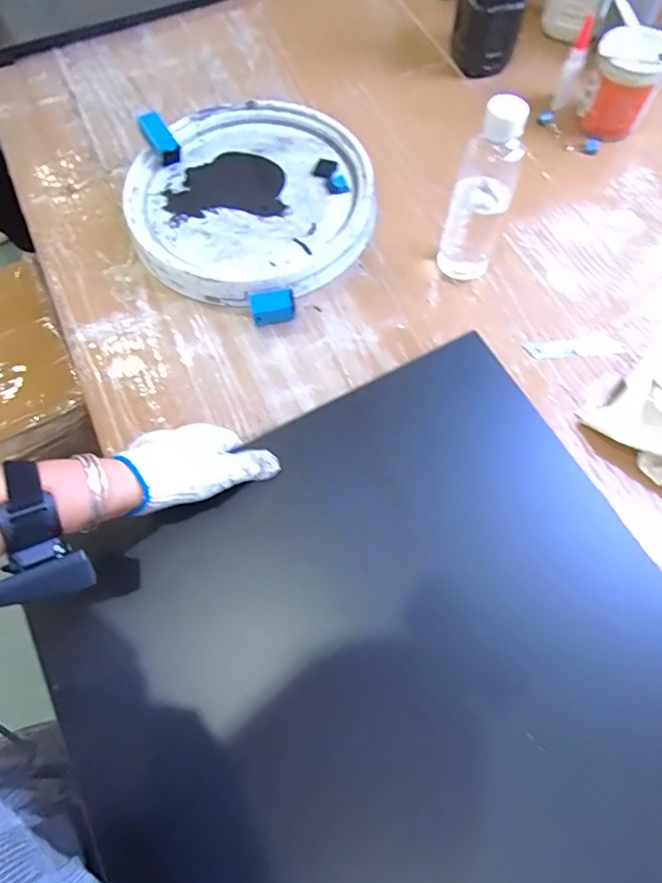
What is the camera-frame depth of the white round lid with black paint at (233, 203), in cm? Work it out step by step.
Edges: (122, 203), (376, 203)
Physical size parallel to the image plane ≈ 31.0 cm
Apparent size = 376 − 122 = 254 px
Focal length ≈ 520 px
Distance = focal length × physical size / apparent size = 520 × 31.0 / 254 = 63.5 cm
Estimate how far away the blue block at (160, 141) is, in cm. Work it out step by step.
Edges: (142, 112), (176, 162)
Physical size parallel to the image plane ≈ 7.3 cm
Apparent size = √((176 − 142)² + (162 − 112)²) = 60 px
Distance = focal length × physical size / apparent size = 520 × 7.3 / 60 = 63.3 cm
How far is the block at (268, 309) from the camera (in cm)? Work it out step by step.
Edges: (250, 311), (294, 303)
Physical size parallel to the image plane ≈ 5.0 cm
Apparent size = √((294 − 250)² + (311 − 303)²) = 45 px
Distance = focal length × physical size / apparent size = 520 × 5.0 / 45 = 57.8 cm
